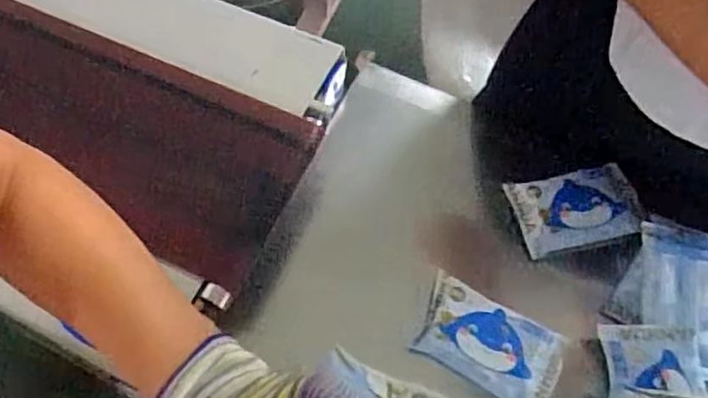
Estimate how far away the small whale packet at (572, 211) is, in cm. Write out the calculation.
Opposite edges: (517, 222), (637, 196)
Physical size: about 13.6 cm
Size in pixels = sqrt((637 - 517)^2 + (222 - 196)^2) = 123 px
Focal length: about 650 px
Depth = focal length * physical size / size in pixels = 650 * 13.6 / 123 = 71.9 cm
